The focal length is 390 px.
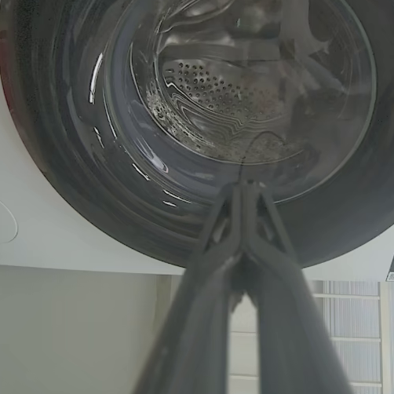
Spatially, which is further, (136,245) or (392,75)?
(136,245)

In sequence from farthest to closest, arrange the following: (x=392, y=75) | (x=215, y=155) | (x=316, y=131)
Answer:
1. (x=215, y=155)
2. (x=316, y=131)
3. (x=392, y=75)

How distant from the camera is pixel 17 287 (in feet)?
2.881

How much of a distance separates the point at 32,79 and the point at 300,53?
11.69 inches

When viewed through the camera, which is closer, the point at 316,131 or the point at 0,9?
the point at 0,9

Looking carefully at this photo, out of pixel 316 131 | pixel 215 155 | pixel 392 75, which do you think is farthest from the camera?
pixel 215 155

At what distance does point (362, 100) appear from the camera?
0.413m

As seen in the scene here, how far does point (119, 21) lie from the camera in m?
0.425

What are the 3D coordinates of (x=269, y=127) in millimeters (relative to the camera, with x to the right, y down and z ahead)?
(95, -91, 497)

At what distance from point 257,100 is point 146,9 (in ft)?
0.557

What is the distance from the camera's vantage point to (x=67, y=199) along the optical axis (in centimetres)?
51.5

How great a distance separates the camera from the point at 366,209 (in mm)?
455

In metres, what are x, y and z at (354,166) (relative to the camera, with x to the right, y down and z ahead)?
(0.191, -0.036, 0.447)

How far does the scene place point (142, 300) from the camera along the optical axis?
1.610 m

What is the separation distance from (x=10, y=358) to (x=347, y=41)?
2.879ft

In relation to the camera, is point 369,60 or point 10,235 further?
point 10,235

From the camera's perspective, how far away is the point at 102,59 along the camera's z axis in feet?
1.468

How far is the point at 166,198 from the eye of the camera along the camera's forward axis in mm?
527

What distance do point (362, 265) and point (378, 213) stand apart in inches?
5.73

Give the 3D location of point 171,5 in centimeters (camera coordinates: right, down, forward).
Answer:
(-3.0, -21.9, 43.2)

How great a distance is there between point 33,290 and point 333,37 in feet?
2.746

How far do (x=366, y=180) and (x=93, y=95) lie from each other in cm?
33.8

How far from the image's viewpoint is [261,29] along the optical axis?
426 mm
